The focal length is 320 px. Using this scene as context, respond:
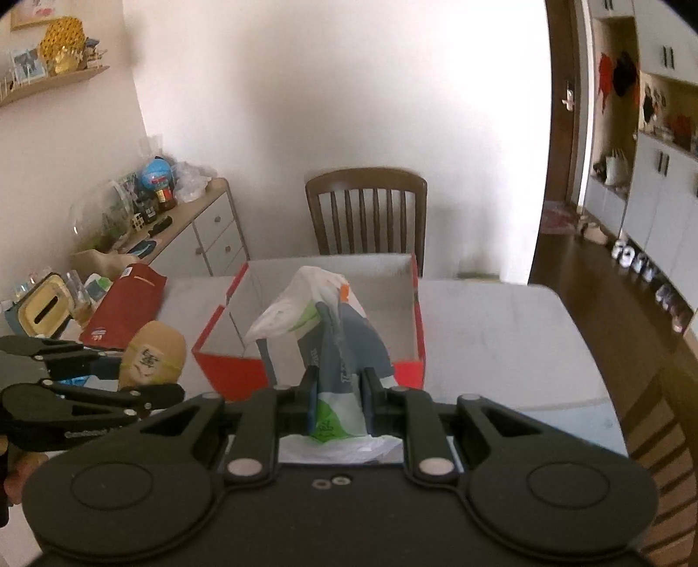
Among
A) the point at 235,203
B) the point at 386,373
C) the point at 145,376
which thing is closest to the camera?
the point at 386,373

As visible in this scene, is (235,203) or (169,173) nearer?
(169,173)

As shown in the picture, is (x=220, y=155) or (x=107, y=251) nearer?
(x=107, y=251)

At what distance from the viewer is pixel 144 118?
1.053 meters

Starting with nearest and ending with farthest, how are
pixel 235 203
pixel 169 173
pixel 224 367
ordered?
pixel 224 367
pixel 169 173
pixel 235 203

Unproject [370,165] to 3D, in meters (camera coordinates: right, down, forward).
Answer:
(0.102, -0.488, 1.130)

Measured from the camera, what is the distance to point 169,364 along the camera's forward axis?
0.210m

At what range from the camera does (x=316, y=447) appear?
0.132 meters

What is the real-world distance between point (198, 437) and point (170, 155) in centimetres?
146.6

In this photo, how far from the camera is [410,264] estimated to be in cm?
48.6

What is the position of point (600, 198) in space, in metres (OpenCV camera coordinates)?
(2.150, -0.825, 1.985)

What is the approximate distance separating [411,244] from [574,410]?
3.191 ft

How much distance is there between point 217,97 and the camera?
3.292ft

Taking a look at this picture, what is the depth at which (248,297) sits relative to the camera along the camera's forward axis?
0.529 meters

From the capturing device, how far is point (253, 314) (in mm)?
551

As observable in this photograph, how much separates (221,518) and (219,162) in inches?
53.95

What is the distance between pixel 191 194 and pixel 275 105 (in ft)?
1.549

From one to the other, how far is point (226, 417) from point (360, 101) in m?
1.150

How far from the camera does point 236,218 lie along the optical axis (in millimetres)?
1312

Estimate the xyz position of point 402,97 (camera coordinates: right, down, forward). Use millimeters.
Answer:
(204, -684, 949)

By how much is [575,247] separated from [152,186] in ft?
8.788

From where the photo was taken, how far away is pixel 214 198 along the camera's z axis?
113.8 centimetres

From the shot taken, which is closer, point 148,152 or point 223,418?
point 223,418
